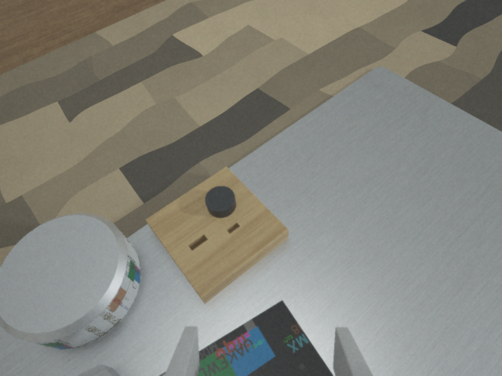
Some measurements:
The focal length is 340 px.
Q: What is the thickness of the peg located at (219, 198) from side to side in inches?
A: 1
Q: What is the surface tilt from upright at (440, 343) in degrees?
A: 90
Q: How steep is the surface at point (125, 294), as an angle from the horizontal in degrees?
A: 90
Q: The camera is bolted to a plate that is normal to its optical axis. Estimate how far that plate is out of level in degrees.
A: 34
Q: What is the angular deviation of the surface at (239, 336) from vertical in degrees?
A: 80
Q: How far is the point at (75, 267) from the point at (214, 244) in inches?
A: 4
